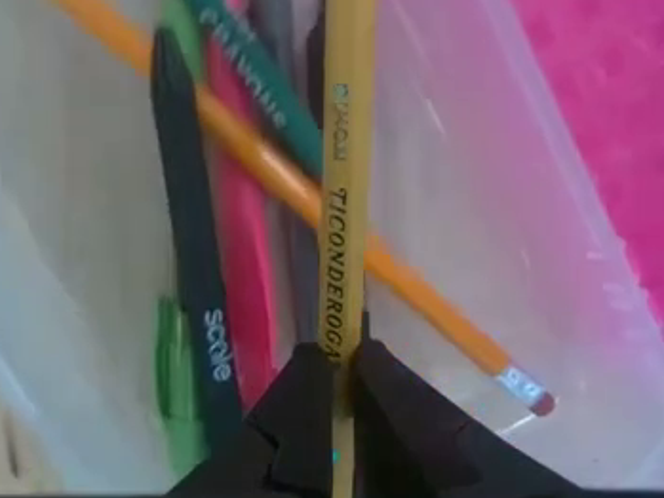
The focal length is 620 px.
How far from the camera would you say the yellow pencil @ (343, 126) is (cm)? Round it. 9 cm or so.
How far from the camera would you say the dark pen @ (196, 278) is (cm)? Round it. 15 cm or so.
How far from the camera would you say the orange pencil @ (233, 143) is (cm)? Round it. 14 cm or so.
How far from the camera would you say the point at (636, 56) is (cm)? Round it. 19 cm or so.
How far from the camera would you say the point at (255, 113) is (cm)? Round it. 15 cm or so.
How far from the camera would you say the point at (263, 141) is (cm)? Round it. 15 cm or so.
